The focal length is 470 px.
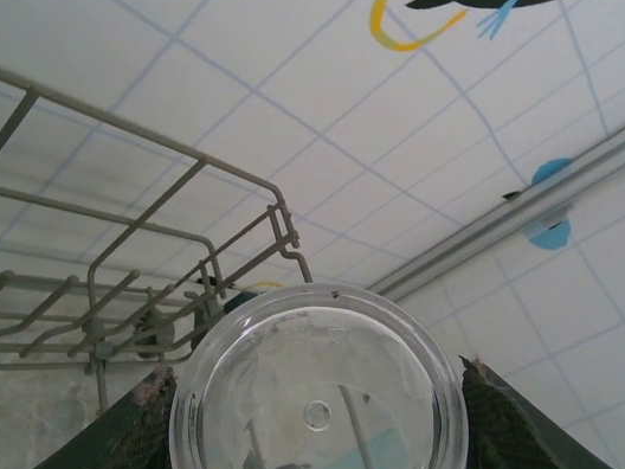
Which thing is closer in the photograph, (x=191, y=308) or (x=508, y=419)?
(x=508, y=419)

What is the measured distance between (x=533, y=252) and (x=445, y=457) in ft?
1.69

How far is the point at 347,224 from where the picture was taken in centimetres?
47.6

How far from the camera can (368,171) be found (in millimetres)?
409

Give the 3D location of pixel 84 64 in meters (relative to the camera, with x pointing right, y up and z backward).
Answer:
(-0.120, 0.090, -0.242)

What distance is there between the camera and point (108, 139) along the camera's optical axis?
0.946ft

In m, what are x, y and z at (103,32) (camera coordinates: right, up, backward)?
(-0.105, 0.102, -0.231)

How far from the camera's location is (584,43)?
1.171 ft

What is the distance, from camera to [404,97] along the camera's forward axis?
0.34 metres

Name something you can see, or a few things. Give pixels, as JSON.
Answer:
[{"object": "clear cup", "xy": [316, 413]}]

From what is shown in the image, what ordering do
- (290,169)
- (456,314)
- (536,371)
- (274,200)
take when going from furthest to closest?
(456,314), (536,371), (274,200), (290,169)

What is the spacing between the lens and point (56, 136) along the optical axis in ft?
0.90

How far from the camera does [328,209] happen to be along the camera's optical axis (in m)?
0.44

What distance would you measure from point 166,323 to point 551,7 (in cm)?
34.5

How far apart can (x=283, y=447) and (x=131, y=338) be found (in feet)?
0.83

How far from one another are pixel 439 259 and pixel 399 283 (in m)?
0.06

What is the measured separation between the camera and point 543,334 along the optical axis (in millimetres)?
521

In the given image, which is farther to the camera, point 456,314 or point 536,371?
point 456,314
